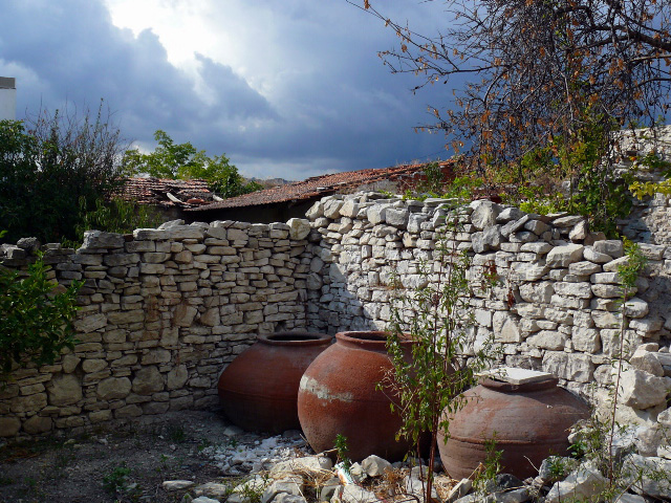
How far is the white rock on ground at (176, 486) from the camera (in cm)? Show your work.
Edges: (162, 486), (194, 484)
True size ≈ 26.0 cm
Apparent size = √((194 - 162)² + (486 - 484)²) = 32 px
Focal length ≈ 620 px
Distance = focal length × true size / apparent size = 620 × 26.0 / 32 = 503.8 cm
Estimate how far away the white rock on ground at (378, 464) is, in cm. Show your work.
Edges: (360, 466), (391, 466)
True size ≈ 23.7 cm
Apparent size = 391 - 360 = 31 px
Distance = focal length × true size / apparent size = 620 × 23.7 / 31 = 474.0 cm
